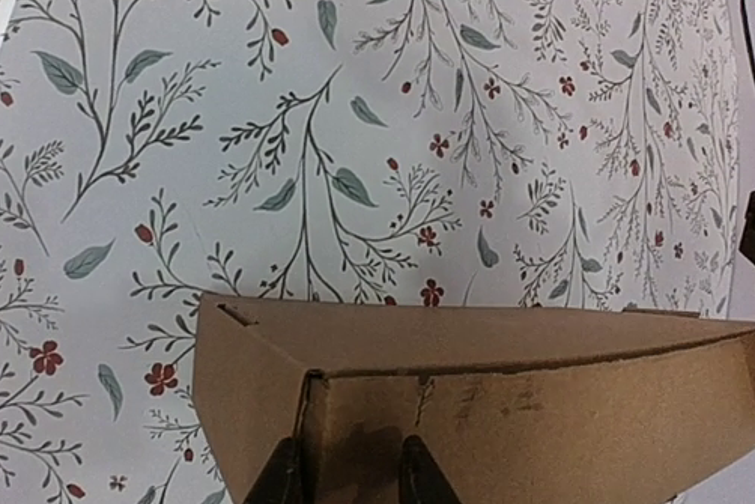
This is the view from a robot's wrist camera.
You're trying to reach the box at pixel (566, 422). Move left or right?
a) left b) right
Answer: b
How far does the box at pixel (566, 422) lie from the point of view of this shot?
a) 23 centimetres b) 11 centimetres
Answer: b
